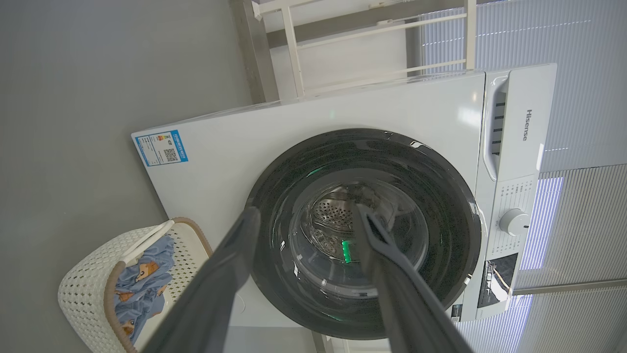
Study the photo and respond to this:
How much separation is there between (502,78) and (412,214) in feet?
0.89

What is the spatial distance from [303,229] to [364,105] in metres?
0.31

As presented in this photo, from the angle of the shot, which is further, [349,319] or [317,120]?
[349,319]

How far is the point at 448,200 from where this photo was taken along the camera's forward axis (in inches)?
16.28

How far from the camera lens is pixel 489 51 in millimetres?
1019

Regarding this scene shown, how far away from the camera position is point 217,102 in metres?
0.84

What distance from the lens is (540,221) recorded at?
1.26 metres

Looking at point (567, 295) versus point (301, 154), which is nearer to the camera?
point (301, 154)

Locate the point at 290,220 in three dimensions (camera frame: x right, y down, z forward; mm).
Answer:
(-44, 104, 495)

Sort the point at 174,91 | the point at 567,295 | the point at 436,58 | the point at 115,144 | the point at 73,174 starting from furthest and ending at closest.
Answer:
the point at 567,295 → the point at 436,58 → the point at 174,91 → the point at 115,144 → the point at 73,174

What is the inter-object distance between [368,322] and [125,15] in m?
0.85

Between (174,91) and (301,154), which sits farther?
(174,91)

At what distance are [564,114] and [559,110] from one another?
31mm

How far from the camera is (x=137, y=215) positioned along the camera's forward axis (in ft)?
1.66

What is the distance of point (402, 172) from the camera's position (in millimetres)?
415

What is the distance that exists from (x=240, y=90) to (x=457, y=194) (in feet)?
2.76

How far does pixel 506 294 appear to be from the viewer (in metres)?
0.53

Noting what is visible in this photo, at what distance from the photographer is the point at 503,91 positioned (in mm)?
357

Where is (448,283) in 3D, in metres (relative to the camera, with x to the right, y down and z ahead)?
(0.258, 0.216, 0.455)

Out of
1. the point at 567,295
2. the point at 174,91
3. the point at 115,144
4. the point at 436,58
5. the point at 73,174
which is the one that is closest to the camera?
the point at 73,174

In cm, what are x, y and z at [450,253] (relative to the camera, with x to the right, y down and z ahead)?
(25.6, 15.6, 44.6)

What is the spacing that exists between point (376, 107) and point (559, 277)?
1.79m

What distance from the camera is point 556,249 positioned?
50.80 inches
